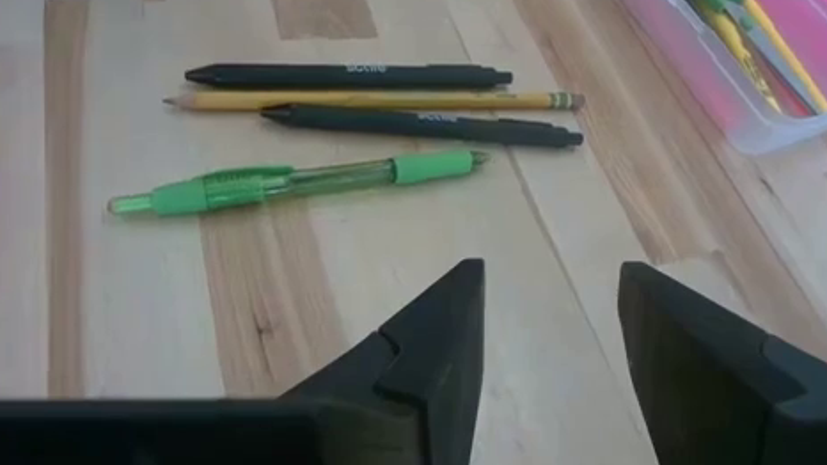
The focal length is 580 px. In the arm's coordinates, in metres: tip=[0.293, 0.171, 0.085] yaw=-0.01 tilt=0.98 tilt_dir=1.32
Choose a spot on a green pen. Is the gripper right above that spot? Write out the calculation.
Green pen: at (295, 183)
Where the gripper would land: (423, 404)
Gap right in the image ≈ -0.056 m
Gap up in the image ≈ 0.075 m
Image right, in the arm's axes = (cos(yaw), sin(yaw)) = (cos(-0.01), sin(-0.01)) = (1.000, -0.010)
Image up, in the arm's axes = (-sin(yaw), cos(yaw)) = (0.010, 1.000)
Move = gap right * image right + gap up * image up = -0.056 * (1.000, -0.010) + 0.075 * (0.010, 1.000) = (-0.055, 0.076) m
Goal = tip + move = (0.293, 0.171) + (-0.055, 0.076) = (0.238, 0.247) m
Length of the move = sqrt((-0.055)^2 + 0.076^2) = 0.094 m
Lined up (within 0.02 m)? 0.094 >= 0.02, so no
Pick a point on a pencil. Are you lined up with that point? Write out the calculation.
Pencil: at (375, 100)
Where the gripper would land: (423, 404)
Gap right in the image ≈ -0.031 m
Gap up in the image ≈ 0.128 m
Image right, in the arm's axes = (cos(yaw), sin(yaw)) = (cos(-0.01), sin(-0.01)) = (1.000, -0.010)
Image up, in the arm's axes = (-sin(yaw), cos(yaw)) = (0.010, 1.000)
Move = gap right * image right + gap up * image up = -0.031 * (1.000, -0.010) + 0.128 * (0.010, 1.000) = (-0.030, 0.128) m
Goal = tip + move = (0.293, 0.171) + (-0.030, 0.128) = (0.263, 0.299) m
Length of the move = sqrt((-0.030)^2 + 0.128^2) = 0.131 m
Lined up (within 0.02 m)? 0.131 >= 0.02, so no
